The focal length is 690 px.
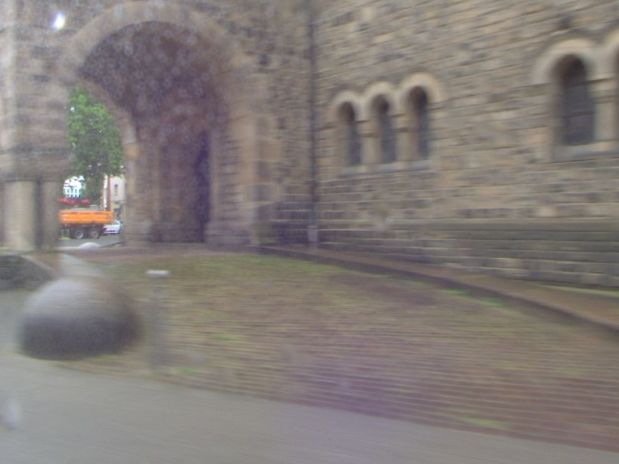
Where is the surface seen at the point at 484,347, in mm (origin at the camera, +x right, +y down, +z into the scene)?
(1748, 1117, 7184)

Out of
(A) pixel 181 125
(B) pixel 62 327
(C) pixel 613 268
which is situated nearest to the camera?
(B) pixel 62 327

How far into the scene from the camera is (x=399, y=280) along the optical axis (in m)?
11.5

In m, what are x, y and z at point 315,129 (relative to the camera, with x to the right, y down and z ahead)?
(0.13, -2.35, 16.45)

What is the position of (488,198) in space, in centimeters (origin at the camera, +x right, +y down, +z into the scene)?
(324, -59, 1295)

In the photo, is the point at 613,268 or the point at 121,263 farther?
the point at 121,263

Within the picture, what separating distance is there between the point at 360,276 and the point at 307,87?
19.4 ft

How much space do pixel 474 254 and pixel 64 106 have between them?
8.11 meters

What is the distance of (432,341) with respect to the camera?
23.9ft

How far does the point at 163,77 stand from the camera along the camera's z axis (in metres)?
17.6

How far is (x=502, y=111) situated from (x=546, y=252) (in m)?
2.56

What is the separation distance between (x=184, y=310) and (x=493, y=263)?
20.6ft

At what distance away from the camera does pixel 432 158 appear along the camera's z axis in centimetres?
1393

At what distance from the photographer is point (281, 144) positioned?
630 inches

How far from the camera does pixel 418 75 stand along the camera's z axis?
46.3 feet

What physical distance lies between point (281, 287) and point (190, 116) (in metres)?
9.07

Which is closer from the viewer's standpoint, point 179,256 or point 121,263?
point 121,263

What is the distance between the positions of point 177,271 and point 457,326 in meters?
5.82

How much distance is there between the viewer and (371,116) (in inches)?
603

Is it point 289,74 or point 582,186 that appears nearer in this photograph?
point 582,186

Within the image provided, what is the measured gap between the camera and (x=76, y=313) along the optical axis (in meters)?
6.76

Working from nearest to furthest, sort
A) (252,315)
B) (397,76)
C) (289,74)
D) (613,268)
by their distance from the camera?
(252,315) → (613,268) → (397,76) → (289,74)

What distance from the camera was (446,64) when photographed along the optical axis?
13.6m
